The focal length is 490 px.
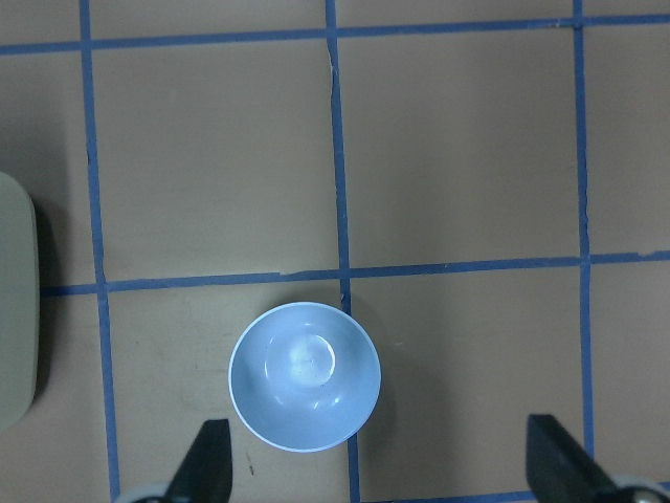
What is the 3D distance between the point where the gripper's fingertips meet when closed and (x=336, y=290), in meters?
0.324

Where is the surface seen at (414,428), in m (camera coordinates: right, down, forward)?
(0.077, 0.176, 0.490)

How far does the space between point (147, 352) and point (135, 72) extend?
273 millimetres

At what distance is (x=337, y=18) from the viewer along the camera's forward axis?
1.545 feet

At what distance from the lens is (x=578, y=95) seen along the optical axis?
477 millimetres

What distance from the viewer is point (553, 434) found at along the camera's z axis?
13.1 centimetres

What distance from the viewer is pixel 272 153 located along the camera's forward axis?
0.475 m

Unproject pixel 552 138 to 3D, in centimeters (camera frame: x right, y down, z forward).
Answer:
(21.1, -11.3, 47.8)

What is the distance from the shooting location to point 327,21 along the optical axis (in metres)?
0.471

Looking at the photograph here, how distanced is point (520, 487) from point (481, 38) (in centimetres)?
45.1

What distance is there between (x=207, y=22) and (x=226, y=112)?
88 mm

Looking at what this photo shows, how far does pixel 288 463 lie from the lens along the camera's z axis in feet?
1.616

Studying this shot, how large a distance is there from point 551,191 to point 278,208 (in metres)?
0.269

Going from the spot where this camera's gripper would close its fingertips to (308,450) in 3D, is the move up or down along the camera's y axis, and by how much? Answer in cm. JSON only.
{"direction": "down", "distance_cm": 11.9}

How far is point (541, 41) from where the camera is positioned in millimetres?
475

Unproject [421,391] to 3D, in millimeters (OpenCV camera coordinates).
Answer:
(84, 139, 488)

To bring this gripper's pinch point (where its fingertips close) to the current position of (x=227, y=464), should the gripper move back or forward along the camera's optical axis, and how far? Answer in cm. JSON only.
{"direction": "back", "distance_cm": 1.9}

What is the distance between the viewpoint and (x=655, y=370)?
0.489 meters

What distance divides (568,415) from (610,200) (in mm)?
219

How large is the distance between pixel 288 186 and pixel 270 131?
0.055 meters

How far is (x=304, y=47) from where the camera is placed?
471 mm

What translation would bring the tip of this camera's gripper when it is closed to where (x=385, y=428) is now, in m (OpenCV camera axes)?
(0.036, 0.119, 0.330)
